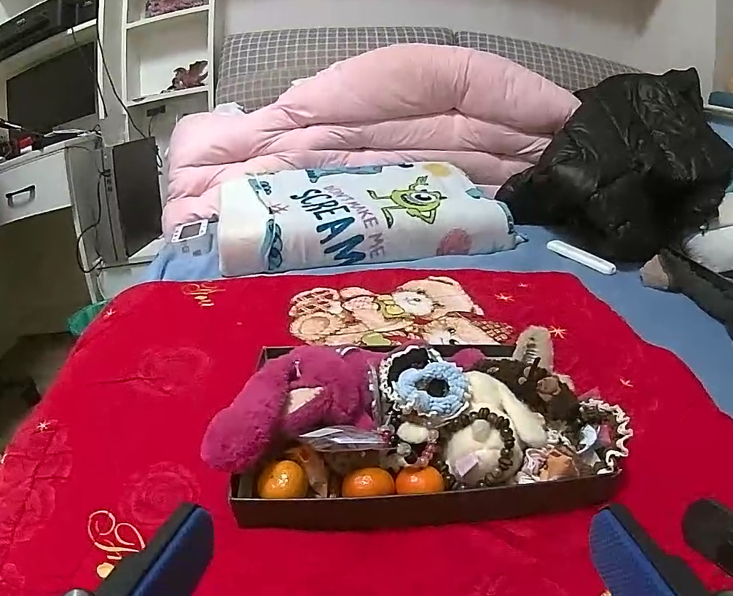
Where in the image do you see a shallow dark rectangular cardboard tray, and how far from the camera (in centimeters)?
(422, 515), 29.7 centimeters

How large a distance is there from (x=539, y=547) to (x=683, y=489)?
16.5 cm

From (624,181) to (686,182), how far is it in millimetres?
193

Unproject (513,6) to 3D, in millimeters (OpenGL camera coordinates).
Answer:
(468, 1039, -1252)

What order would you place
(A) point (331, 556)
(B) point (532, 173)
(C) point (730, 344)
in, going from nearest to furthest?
1. (A) point (331, 556)
2. (C) point (730, 344)
3. (B) point (532, 173)

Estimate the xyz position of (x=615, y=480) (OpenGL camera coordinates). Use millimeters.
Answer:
(204, -144, -302)

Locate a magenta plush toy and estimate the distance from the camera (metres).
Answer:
(285, 406), 0.338 metres

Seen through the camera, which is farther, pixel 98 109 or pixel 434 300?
pixel 98 109

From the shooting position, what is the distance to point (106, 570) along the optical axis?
0.803 feet

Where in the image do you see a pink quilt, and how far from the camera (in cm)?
(386, 107), 110.8 cm

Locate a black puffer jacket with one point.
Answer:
(634,157)

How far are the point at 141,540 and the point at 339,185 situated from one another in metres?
0.824

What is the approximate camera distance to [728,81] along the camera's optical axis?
36.43 inches

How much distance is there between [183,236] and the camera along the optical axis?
88.2 cm

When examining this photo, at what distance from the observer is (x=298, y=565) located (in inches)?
10.46

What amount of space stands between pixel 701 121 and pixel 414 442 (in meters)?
1.206

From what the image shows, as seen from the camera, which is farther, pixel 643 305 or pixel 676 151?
pixel 676 151

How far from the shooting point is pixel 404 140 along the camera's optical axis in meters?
1.148

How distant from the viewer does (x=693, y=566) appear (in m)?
0.227

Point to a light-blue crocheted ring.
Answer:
(436, 389)

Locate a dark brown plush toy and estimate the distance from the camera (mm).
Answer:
(536, 385), 363 mm

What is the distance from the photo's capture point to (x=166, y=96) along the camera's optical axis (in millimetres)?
1322

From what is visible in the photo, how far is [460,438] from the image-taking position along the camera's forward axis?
0.321 metres
